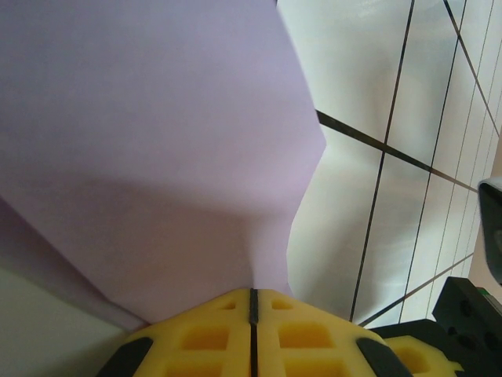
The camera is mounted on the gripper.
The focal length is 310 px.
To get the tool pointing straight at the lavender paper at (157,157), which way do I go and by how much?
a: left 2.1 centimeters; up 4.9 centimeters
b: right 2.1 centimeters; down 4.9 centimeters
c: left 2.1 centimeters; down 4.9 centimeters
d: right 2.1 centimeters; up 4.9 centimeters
a

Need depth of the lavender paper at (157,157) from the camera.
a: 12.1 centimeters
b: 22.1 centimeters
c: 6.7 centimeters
c

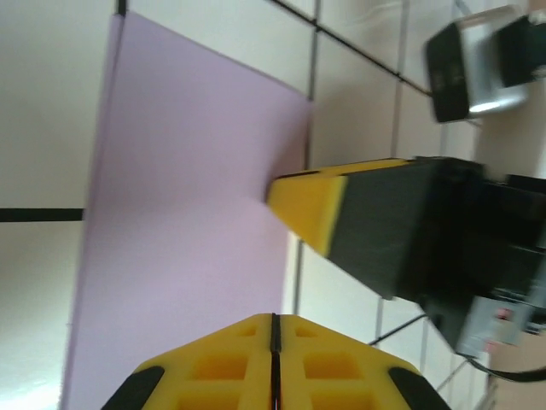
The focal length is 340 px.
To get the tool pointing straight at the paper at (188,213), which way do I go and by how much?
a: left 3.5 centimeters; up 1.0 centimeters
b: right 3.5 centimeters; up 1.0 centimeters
a

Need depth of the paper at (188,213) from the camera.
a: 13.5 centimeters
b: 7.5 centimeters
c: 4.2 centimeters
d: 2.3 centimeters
a

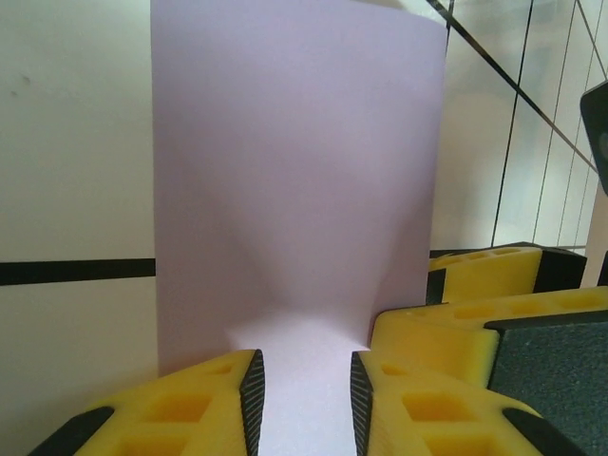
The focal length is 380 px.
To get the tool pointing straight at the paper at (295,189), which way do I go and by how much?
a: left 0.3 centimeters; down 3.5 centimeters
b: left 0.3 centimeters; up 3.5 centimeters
b

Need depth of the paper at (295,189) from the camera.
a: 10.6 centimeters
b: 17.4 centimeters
a

